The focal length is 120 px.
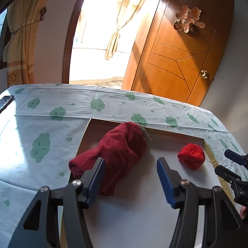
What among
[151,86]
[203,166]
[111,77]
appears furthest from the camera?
[111,77]

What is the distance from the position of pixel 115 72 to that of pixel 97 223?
3023mm

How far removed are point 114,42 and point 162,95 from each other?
2.056m

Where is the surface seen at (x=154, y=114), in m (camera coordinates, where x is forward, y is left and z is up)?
(0.358, -0.095, 0.031)

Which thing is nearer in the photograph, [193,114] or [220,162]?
[220,162]

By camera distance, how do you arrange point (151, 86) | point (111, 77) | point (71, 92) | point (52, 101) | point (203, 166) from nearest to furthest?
point (203, 166) < point (52, 101) < point (71, 92) < point (151, 86) < point (111, 77)

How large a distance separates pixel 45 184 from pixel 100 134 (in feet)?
0.463

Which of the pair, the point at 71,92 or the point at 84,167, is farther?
the point at 71,92

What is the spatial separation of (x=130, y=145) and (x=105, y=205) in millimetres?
99

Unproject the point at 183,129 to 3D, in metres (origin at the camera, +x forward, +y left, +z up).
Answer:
(0.328, -0.185, -0.016)

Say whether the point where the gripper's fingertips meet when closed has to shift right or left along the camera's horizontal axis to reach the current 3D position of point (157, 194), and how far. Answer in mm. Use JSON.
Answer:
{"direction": "right", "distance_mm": 45}

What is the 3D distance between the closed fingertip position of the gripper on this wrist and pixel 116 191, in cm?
6.3

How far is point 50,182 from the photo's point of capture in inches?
5.17

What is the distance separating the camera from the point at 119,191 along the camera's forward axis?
0.494 ft

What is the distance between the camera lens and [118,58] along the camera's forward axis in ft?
8.319

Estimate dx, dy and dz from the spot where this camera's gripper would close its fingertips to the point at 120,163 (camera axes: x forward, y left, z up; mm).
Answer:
(16, 12, -8)

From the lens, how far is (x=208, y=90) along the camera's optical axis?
69.9cm

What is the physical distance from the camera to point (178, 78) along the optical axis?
83.5 cm

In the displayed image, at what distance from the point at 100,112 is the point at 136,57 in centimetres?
116.2

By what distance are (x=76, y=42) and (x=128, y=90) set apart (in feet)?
5.489

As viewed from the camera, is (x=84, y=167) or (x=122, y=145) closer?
(x=84, y=167)

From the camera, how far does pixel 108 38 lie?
2103mm

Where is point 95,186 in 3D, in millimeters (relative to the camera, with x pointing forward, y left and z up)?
(77, 22, -47)

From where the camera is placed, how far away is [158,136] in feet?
0.827

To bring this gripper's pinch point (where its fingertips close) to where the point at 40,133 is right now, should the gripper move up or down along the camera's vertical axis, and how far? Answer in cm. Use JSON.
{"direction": "up", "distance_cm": 2.6}

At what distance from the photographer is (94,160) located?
0.428 feet

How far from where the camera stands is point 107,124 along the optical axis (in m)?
0.234
